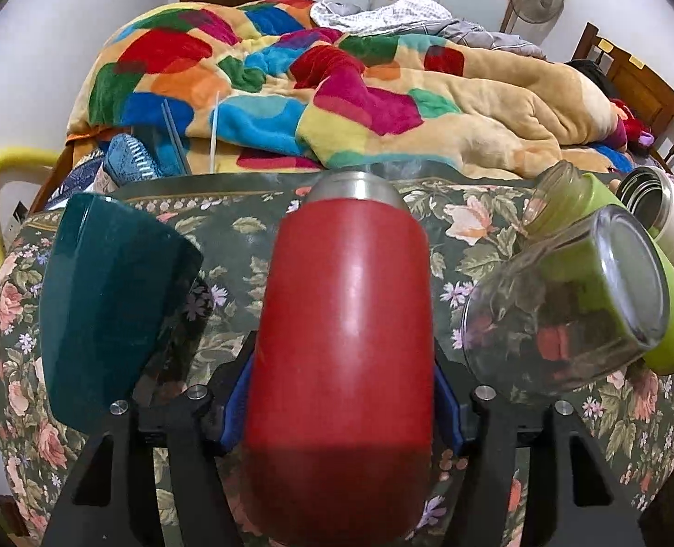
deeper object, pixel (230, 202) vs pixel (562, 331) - pixel (230, 202)
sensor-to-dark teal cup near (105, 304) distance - 2.6 in
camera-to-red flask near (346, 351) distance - 2.9 in
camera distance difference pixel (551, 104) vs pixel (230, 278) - 9.1 in
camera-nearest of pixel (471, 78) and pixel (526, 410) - pixel (526, 410)
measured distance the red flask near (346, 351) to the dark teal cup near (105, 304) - 3.0 in
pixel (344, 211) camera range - 3.6 in
